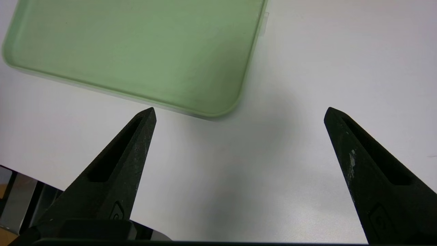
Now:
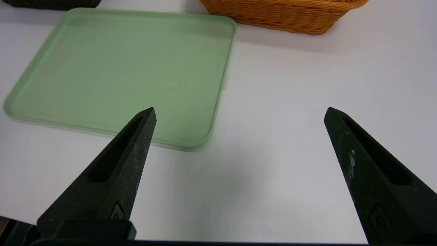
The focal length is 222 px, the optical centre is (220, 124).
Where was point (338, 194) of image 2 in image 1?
hidden
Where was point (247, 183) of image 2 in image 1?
[284, 166]
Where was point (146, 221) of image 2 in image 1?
[164, 198]
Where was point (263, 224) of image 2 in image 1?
[299, 218]
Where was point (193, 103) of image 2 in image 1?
[219, 55]
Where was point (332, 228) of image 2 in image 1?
hidden
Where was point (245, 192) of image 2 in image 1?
[280, 178]
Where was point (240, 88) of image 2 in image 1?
[284, 34]
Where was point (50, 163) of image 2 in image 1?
[59, 124]
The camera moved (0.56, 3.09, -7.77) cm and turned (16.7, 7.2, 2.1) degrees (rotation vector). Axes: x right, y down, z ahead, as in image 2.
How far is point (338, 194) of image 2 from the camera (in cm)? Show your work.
Same point in image 1: hidden, so can't triangulate
Estimated depth: about 28.0 cm
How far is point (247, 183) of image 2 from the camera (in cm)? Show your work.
Same point in image 1: (284, 166)
Lens distortion: small
With the camera's turn undone = (284, 166) rotated by (-16.7, -7.2, -2.1) degrees = (262, 235)
Parallax in y = 235 - 183 = 52 px
Pixels from centre = 235 - 124 = 111 px
Depth = (focal length * move down - pixels from centre * move ahead) / parallax = (222 * 3.09 - 111 * (-7.77)) / 52 = (685.98 - (-862.47)) / 52 = 1548.45 / 52 = 29.8 cm
